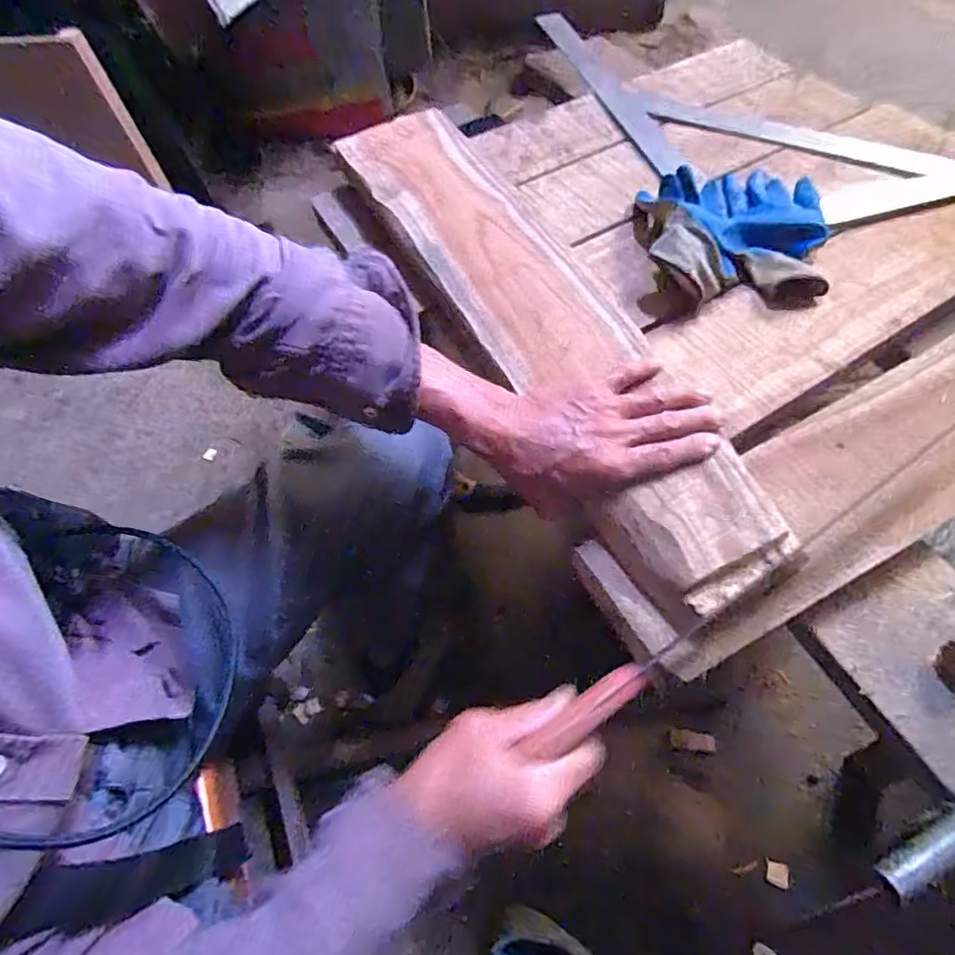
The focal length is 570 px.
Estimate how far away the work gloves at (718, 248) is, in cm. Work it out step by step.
Opposite edges: (634, 234), (830, 234)
Actual span ~ 20.0 cm
Apparent span = 830 - 634 = 196 px
Depth = focal length * actual span / apparent span = 570 * 20.0 / 196 = 58.2 cm
